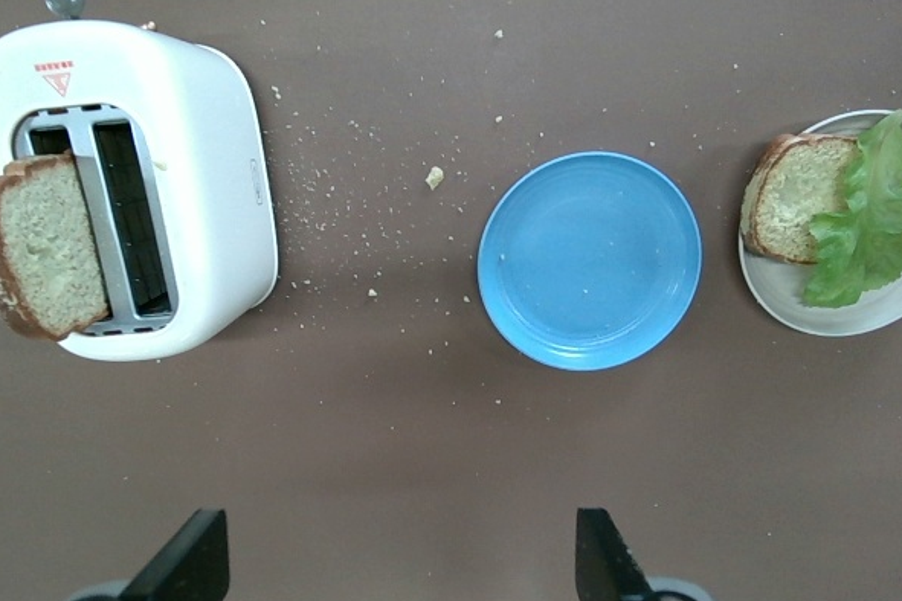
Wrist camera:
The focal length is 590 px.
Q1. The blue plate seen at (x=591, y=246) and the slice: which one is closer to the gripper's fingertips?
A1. the slice

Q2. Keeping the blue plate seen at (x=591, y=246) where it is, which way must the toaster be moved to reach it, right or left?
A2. right

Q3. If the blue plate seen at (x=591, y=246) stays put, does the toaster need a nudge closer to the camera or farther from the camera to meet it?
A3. farther

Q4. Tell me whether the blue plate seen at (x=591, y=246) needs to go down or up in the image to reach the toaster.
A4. up

